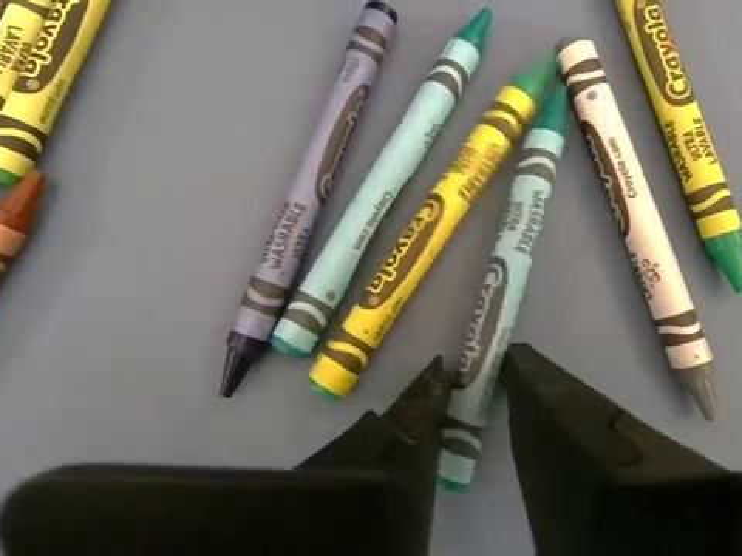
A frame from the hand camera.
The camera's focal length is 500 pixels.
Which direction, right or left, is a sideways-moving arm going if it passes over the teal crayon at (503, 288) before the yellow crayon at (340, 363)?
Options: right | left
left
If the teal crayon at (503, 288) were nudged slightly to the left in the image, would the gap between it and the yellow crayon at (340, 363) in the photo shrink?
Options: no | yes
yes
